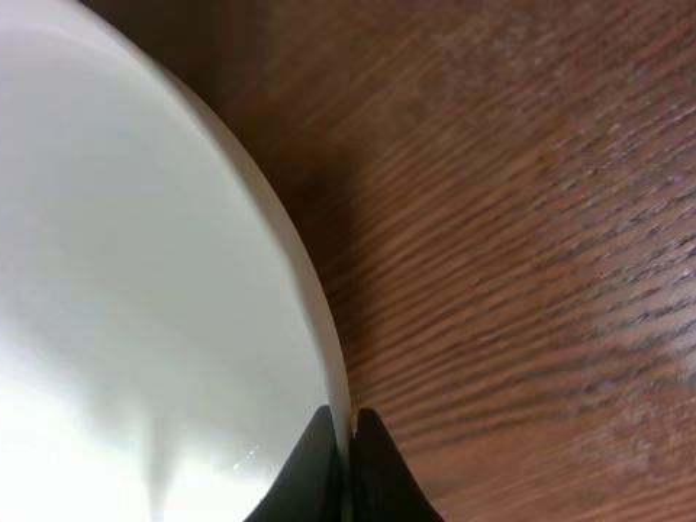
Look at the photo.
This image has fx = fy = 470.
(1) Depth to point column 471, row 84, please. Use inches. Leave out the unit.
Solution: 4.4
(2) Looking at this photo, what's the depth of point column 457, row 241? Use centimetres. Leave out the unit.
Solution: 12.0
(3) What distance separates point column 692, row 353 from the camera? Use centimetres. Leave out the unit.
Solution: 10.9
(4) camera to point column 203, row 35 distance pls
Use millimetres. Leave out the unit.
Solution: 127
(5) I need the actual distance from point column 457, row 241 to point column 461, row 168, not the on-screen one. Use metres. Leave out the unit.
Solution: 0.018
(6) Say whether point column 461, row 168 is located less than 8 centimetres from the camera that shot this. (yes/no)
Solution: No
